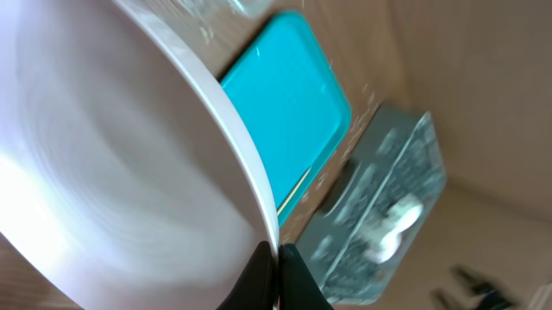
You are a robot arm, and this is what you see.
Q: Distance of the spot at pixel 523,225 from the lens (metres)? A rough figure will do. Just the number.
A: 0.96
Q: Give me the direct distance from the spot at pixel 491,135 to the spot at pixel 495,102. Answer in metres. A rough figure will do. Just the number.
A: 0.14
Q: Is the spot at pixel 495,102 or is the spot at pixel 491,135 the farther one from the camera?
A: spot at pixel 491,135
Q: Measured from the camera, is the spot at pixel 181,30 farther than the spot at pixel 529,68?
A: no
